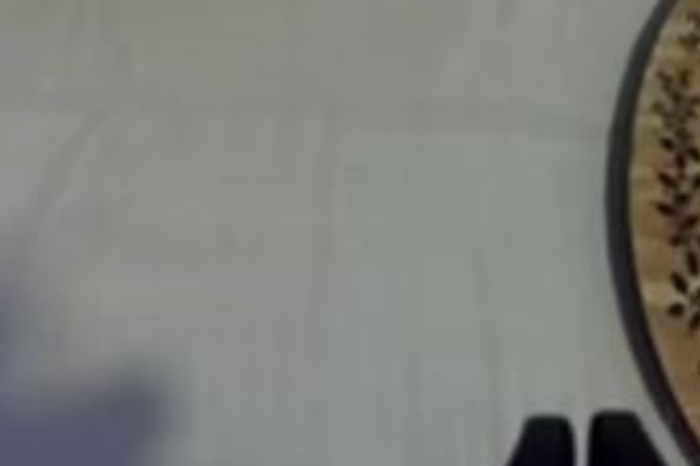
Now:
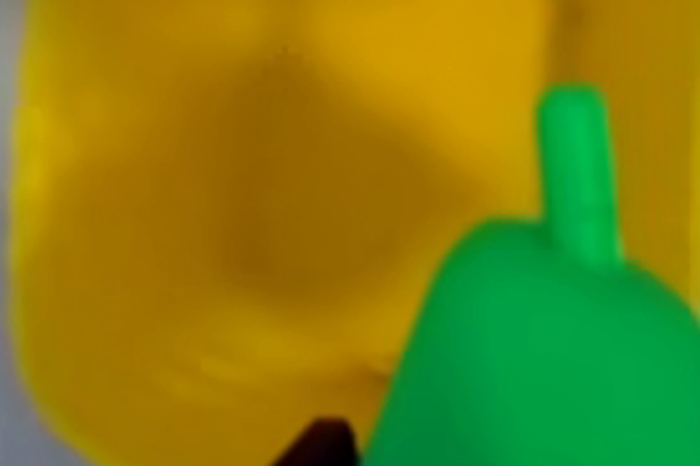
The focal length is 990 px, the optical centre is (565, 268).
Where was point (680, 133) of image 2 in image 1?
out of view
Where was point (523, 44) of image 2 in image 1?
out of view
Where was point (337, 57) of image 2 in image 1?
out of view
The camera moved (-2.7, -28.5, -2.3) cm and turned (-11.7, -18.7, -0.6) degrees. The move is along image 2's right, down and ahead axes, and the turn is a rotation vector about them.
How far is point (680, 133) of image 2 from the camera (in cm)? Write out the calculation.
Match in image 1: out of view, so can't triangulate
Depth ≈ 26.0 cm
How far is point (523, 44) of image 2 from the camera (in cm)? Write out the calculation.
Match in image 1: out of view, so can't triangulate
Depth ≈ 34.7 cm
